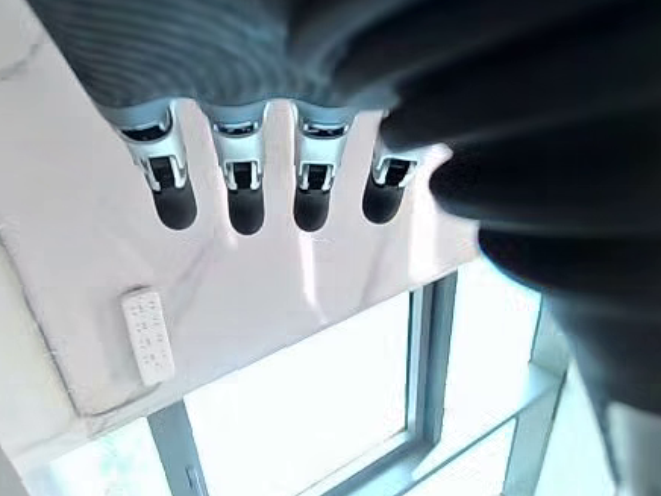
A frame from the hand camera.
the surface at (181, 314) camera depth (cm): 74.9
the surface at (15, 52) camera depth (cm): 52.6
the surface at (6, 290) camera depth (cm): 52.6
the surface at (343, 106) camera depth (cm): 7.7
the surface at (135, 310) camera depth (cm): 71.0
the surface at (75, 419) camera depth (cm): 66.8
